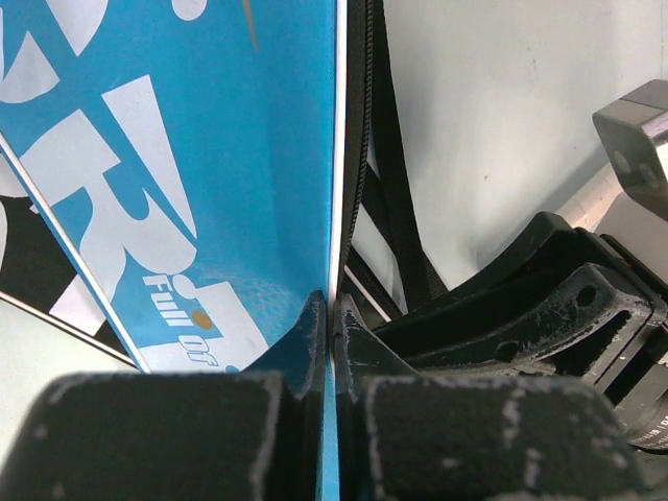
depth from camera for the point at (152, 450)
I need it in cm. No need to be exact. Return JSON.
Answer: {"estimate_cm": 3}
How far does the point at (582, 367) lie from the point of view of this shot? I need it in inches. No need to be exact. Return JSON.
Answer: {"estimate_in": 5}
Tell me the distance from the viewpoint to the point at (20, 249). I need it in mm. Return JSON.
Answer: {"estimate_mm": 234}
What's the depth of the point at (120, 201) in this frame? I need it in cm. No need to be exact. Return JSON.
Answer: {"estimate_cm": 20}
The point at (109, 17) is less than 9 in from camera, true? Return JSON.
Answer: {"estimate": true}
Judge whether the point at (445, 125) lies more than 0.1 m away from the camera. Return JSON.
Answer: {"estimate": true}
